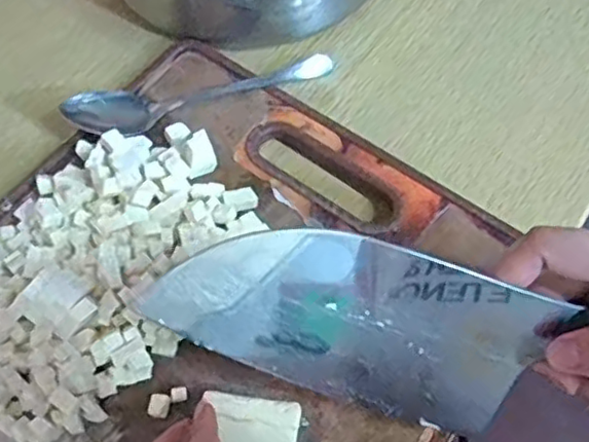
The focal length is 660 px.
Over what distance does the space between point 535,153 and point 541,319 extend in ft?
0.670

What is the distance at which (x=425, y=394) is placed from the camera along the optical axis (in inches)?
11.90

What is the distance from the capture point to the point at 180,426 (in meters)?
0.327

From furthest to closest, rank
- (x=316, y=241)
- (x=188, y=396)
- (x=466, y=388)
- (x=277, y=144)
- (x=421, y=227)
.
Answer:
(x=277, y=144), (x=421, y=227), (x=188, y=396), (x=466, y=388), (x=316, y=241)

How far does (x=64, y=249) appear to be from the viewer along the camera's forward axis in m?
0.378

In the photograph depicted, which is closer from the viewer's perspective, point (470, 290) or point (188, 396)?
point (470, 290)

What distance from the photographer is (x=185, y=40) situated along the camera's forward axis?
488 millimetres

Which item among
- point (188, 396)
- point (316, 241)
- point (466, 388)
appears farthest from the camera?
point (188, 396)

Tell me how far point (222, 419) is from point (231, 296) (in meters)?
0.092

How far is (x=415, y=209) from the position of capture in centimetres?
41.1

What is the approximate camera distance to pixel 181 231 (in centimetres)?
38.4

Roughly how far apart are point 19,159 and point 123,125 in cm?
8.3

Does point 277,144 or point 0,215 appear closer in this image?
point 0,215

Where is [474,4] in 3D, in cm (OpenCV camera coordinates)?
(14.1, -16.9, 51.6)

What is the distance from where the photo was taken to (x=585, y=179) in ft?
1.438

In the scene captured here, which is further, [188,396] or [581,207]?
[581,207]

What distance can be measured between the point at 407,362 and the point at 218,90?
0.818 feet

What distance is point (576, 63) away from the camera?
0.484 m

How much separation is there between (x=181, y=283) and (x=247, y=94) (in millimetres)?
213

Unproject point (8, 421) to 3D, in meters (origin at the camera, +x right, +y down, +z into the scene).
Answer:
(-0.148, 0.104, 0.345)

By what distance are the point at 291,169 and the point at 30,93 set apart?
0.640ft

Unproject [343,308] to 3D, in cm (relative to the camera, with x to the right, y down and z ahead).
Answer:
(2.1, 3.8, 28.3)

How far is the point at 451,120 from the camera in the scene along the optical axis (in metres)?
0.471
